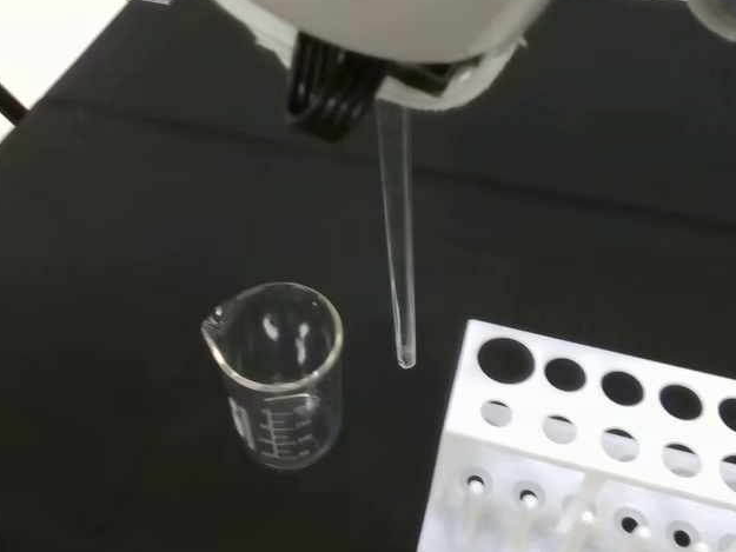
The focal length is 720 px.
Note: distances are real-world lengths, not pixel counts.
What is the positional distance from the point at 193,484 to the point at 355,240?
21.4cm

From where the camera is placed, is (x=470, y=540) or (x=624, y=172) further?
(x=624, y=172)

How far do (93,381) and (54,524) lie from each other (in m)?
0.092

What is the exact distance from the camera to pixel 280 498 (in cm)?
41.7

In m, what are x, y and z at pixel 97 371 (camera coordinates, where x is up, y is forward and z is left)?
(-0.062, 0.470, 0.175)

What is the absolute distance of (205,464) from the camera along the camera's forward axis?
1.411 ft

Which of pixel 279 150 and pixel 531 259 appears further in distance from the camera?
pixel 279 150

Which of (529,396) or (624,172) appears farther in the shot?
(624,172)

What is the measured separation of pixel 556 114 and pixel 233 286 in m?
0.333

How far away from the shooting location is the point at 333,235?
54.9 cm

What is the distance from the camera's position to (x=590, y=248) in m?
0.544

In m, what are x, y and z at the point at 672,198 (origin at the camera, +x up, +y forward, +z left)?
(0.062, 0.580, -0.244)

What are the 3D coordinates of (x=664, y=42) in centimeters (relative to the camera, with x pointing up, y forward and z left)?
(23.3, 72.3, -29.6)

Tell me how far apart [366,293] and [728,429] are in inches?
9.65

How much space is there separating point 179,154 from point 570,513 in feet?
1.367

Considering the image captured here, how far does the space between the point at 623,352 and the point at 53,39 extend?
1.972ft

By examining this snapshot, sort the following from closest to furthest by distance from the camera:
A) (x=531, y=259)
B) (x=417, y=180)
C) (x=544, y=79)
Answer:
(x=531, y=259) → (x=417, y=180) → (x=544, y=79)

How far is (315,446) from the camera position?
0.417 m

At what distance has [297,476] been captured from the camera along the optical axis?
426 millimetres

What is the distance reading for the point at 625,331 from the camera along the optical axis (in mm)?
496

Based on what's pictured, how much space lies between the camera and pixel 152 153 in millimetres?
607

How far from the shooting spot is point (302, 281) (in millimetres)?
519

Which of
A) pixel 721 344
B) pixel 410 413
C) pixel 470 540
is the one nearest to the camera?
pixel 470 540
